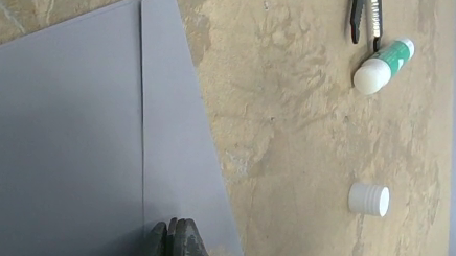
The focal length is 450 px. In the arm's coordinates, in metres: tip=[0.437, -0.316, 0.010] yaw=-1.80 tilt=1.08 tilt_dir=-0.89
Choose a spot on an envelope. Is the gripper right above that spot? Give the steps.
Envelope: pixel (8, 138)
Going straight down, the gripper lands at: (159, 224)
Gap right in the picture: about -0.053 m
Gap up in the picture: about 0.031 m
Picture right, in the arm's axes = (cos(yaw), sin(yaw)) = (cos(-1.80), sin(-1.80)) = (-0.227, -0.974)
Picture up, in the arm's axes = (-sin(yaw), cos(yaw)) = (0.974, -0.227)
Move = gap right * picture right + gap up * picture up = -0.053 * (-0.227, -0.974) + 0.031 * (0.974, -0.227) = (0.042, 0.045) m
Target = tip + move = (0.437, -0.316) + (0.042, 0.045) = (0.479, -0.271) m
Length of the move = sqrt(0.042^2 + 0.045^2) = 0.062 m
Lined up (within 0.02 m)? 0.062 >= 0.02, so no
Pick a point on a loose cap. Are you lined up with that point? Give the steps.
Loose cap: pixel (369, 200)
Going straight down, the gripper lands at: (159, 224)
Gap right in the picture: about 0.181 m
Gap up in the picture: about -0.014 m (measured parallel to the ground, though from here the point appears above the landing spot)
Picture right, in the arm's axes = (cos(yaw), sin(yaw)) = (cos(-1.80), sin(-1.80)) = (-0.227, -0.974)
Picture up, in the arm's axes = (-sin(yaw), cos(yaw)) = (0.974, -0.227)
Move = gap right * picture right + gap up * picture up = 0.181 * (-0.227, -0.974) + (-0.014) * (0.974, -0.227) = (-0.055, -0.173) m
Target = tip + move = (0.437, -0.316) + (-0.055, -0.173) = (0.382, -0.489) m
Length of the move = sqrt((-0.055)^2 + (-0.173)^2) = 0.182 m
Lined up (within 0.02 m)? 0.182 >= 0.02, so no
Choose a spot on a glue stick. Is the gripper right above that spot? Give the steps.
Glue stick: pixel (383, 68)
Going straight down, the gripper lands at: (159, 224)
Gap right in the picture: about 0.180 m
Gap up in the picture: about 0.069 m
Picture right, in the arm's axes = (cos(yaw), sin(yaw)) = (cos(-1.80), sin(-1.80)) = (-0.227, -0.974)
Picture up, in the arm's axes = (-sin(yaw), cos(yaw)) = (0.974, -0.227)
Move = gap right * picture right + gap up * picture up = 0.180 * (-0.227, -0.974) + 0.069 * (0.974, -0.227) = (0.026, -0.191) m
Target = tip + move = (0.437, -0.316) + (0.026, -0.191) = (0.463, -0.507) m
Length of the move = sqrt(0.026^2 + (-0.191)^2) = 0.193 m
Lined up (within 0.02 m)? 0.193 >= 0.02, so no
